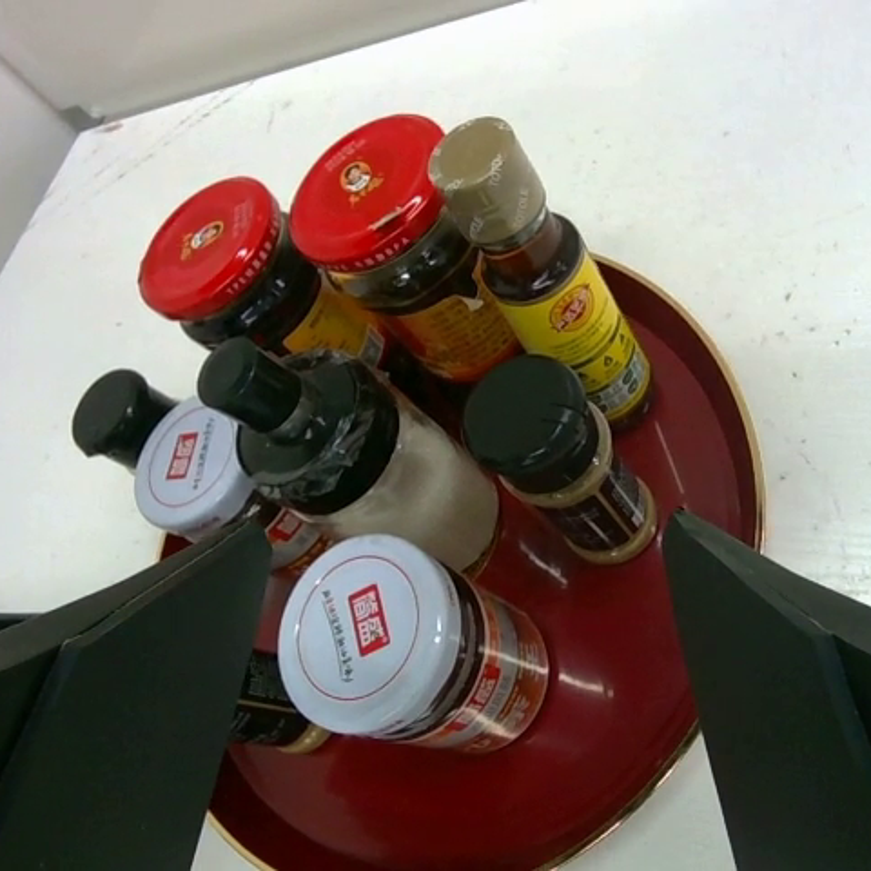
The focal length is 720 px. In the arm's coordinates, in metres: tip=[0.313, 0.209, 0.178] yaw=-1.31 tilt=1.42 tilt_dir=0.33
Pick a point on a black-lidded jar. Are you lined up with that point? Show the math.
Black-lidded jar: pixel (534, 430)
Where the gripper would land if lowered vertically: (648, 680)
Offset right in the image ≈ -0.001 m
Offset up in the image ≈ 0.052 m
Image right, in the arm's axes = (cos(yaw), sin(yaw)) = (cos(-1.31), sin(-1.31)) = (0.258, -0.966)
Image up, in the arm's axes = (-sin(yaw), cos(yaw)) = (0.966, 0.258)
Move = offset right × image right + offset up × image up = -0.001 × (0.258, -0.966) + 0.052 × (0.966, 0.258) = (0.050, 0.014) m
Target = tip + move = (0.313, 0.209) + (0.050, 0.014) = (0.363, 0.223) m
Length of the move = √(0.050² + 0.014²) = 0.052 m
Lined up (within 0.02 m)? 0.052 ≥ 0.02, so no
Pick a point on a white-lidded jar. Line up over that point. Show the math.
White-lidded jar: pixel (398, 652)
Where the gripper would land if lowered vertically: (648, 680)
Offset right in the image ≈ -0.052 m
Offset up in the image ≈ -0.005 m, after correcting for the viewing angle (in raw pixels, the point is above the landing spot)
Image right, in the arm's axes = (cos(yaw), sin(yaw)) = (cos(-1.31), sin(-1.31)) = (0.258, -0.966)
Image up, in the arm's axes = (-sin(yaw), cos(yaw)) = (0.966, 0.258)
Move = offset right × image right + offset up × image up = -0.052 × (0.258, -0.966) + (-0.005) × (0.966, 0.258) = (-0.018, 0.049) m
Target = tip + move = (0.313, 0.209) + (-0.018, 0.049) = (0.295, 0.258) m
Length of the move = √((-0.018)² + 0.049²) = 0.052 m
Lined up already (within 0.02 m)? 0.052 ≥ 0.02, so no
